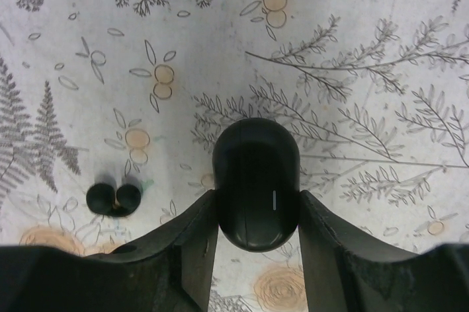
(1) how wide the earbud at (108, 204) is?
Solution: 0.6 inches
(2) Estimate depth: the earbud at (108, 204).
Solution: 5.9 inches
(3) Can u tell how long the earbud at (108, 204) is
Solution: 1.0 inches
